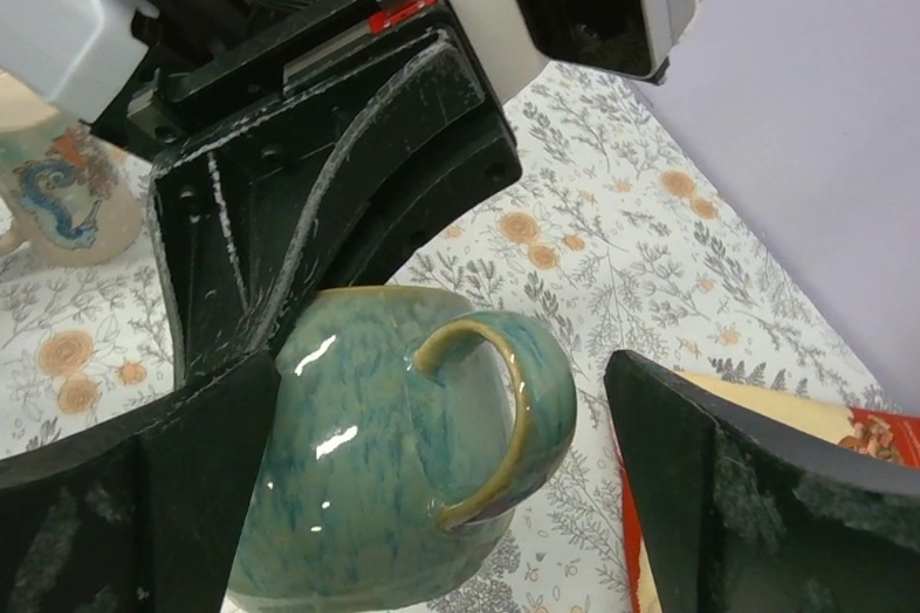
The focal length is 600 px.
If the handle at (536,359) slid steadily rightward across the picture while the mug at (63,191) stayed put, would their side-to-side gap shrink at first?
no

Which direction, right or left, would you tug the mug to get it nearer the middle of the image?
right

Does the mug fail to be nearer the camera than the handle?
yes

